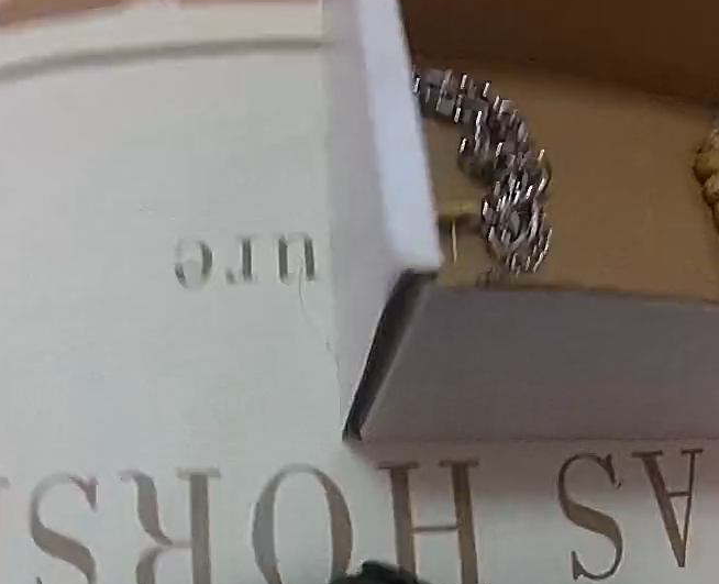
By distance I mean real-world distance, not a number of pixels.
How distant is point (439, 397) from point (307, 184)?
0.07 metres

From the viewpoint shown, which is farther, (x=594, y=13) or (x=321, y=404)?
(x=594, y=13)

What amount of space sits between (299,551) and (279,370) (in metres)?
0.04

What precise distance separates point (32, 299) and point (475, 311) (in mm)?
110

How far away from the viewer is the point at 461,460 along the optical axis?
14.1 centimetres

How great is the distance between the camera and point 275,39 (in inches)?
7.61

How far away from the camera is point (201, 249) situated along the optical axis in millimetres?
157

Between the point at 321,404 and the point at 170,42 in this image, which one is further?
the point at 170,42

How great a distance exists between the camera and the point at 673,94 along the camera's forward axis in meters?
0.20

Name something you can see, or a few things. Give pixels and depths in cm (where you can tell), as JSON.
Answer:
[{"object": "silver chain", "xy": [502, 174]}, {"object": "open cardboard box", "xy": [661, 370], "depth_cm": 10.5}]

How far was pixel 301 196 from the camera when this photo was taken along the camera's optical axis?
6.57 inches

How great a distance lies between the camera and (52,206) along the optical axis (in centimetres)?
15.9

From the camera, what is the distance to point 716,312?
84 mm

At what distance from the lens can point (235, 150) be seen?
172 mm

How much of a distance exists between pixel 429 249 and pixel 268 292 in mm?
81

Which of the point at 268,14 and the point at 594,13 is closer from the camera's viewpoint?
the point at 594,13

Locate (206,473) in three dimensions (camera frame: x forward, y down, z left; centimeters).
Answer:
(13.2, 3.7, 3.2)

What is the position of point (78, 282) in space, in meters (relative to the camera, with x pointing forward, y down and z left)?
(0.149, -0.004, 0.065)
